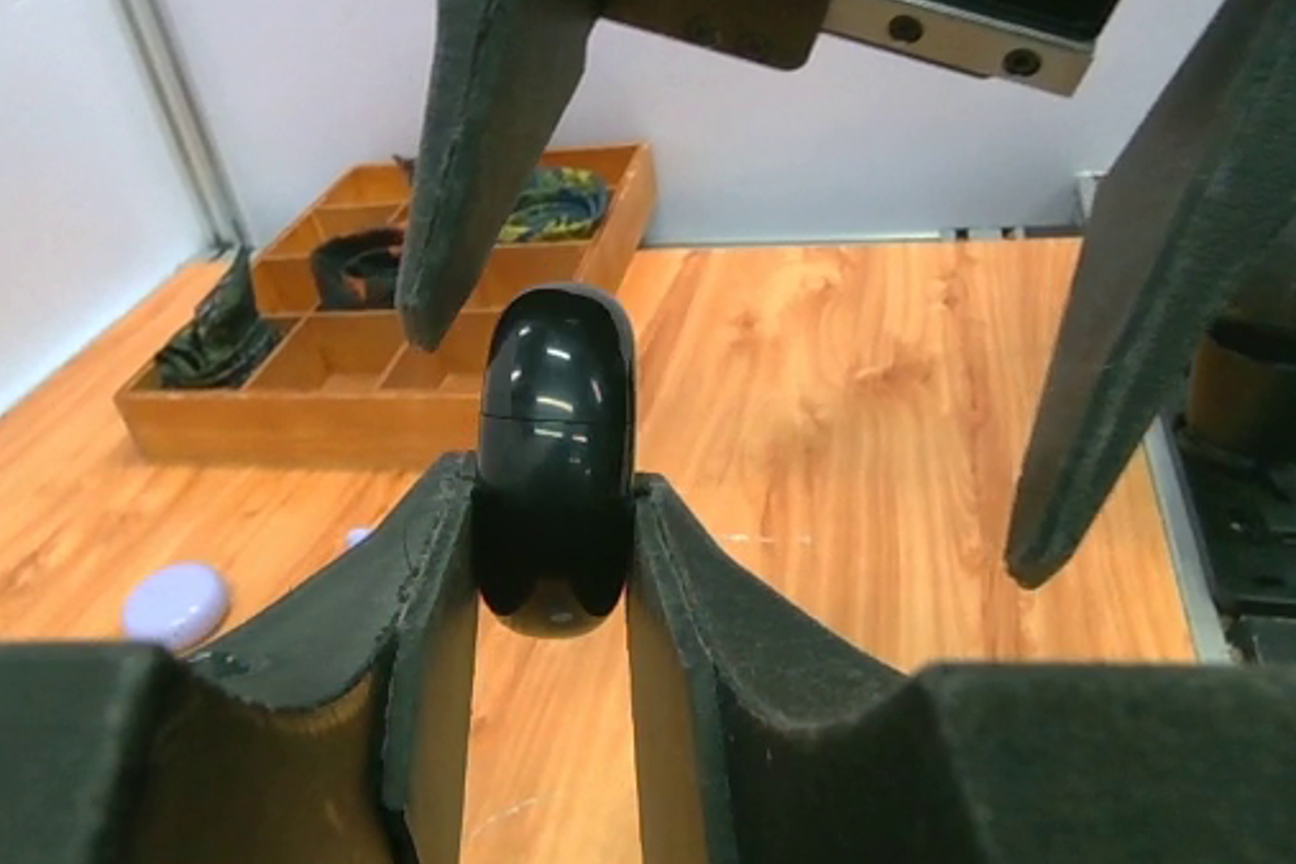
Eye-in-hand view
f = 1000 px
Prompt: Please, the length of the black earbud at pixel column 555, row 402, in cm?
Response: Around 4.5cm, longest side.

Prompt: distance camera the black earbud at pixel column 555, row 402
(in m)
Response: About 0.122m from the camera.

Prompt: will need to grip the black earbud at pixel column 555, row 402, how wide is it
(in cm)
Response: About 1.9cm, judging by the image.

